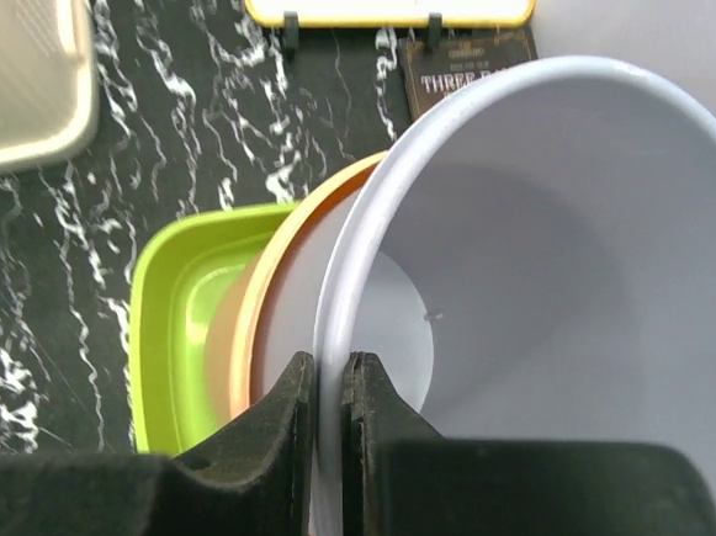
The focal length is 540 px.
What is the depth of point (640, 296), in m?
0.225
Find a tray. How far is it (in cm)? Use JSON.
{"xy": [199, 253], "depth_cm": 44.8}
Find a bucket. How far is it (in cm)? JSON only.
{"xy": [565, 210], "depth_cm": 21.8}
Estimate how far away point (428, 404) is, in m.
0.264
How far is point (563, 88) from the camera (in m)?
0.163
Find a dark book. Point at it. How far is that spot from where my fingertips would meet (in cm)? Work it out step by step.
Where the fingertips would meet: at (334, 363), depth ≈ 14.9 cm
Dark book: at (441, 68), depth ≈ 55.9 cm
Forward = object depth − fingertip depth = 55.9 − 14.9 = 41.0 cm
Right of the fingertips ≈ 9.0 cm
Down from the fingertips ≈ -26.2 cm
Straight-line distance = √(forward² + right² + down²) = √(41.0² + 9.0² + (-26.2)²) = 49.5 cm
